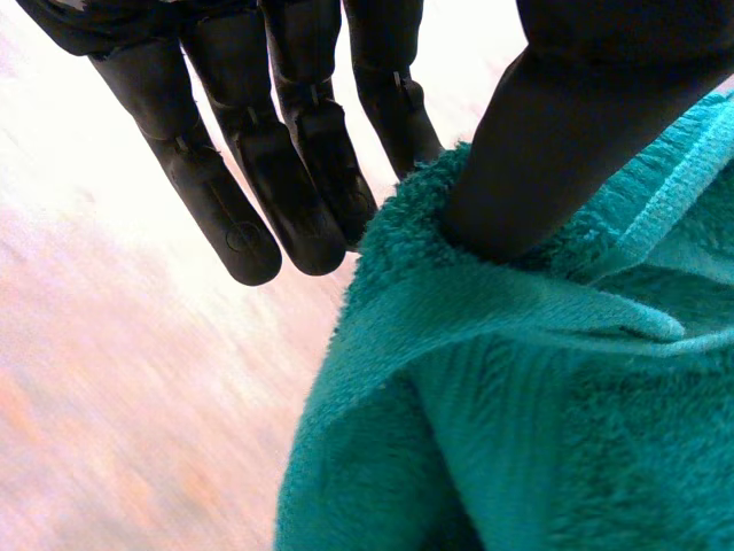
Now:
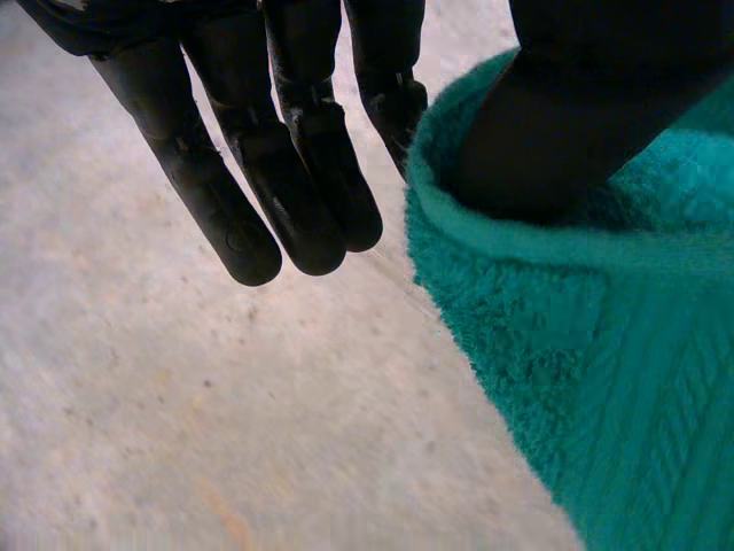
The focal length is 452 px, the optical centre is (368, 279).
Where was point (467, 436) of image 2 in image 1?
[285, 356]
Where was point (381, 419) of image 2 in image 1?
[204, 325]
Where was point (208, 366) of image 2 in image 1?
[19, 235]
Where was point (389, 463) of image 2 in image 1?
[202, 367]
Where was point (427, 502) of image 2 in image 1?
[231, 409]
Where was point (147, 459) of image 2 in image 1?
out of view
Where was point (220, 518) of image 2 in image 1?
out of view
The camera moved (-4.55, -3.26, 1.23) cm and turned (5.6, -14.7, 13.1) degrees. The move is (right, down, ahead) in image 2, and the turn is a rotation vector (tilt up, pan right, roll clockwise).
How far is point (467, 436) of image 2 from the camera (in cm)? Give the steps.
Same point in image 1: (285, 356)
Lens distortion: small
Without the rotation = (285, 356) rotated by (-5.6, 14.7, -13.1) degrees = (425, 405)
Disparity in x = 425 - 467 = -42 px
Pixels from centre = 425 - 368 = 57 px
Depth = (focal length · move right - pixels from centre · move ahead) / disparity = (452 · (-4.55) - 57 · 1.23) / (-42) = (-2056.6 - 70.11) / (-42) = -2126.71 / (-42) = 50.6 cm
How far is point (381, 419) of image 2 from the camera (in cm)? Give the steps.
Same point in image 1: (204, 325)
Lens distortion: small
Without the rotation = (204, 325) rotated by (-5.6, 14.7, -13.1) degrees = (343, 388)
Disparity in x = 343 - 381 = -38 px
Pixels from centre = 343 - 368 = -25 px
Depth = (focal length · move right - pixels from centre · move ahead) / disparity = (452 · (-4.55) - (-25) · 1.23) / (-38) = (-2056.6 - (-30.75)) / (-38) = -2025.85 / (-38) = 53.3 cm
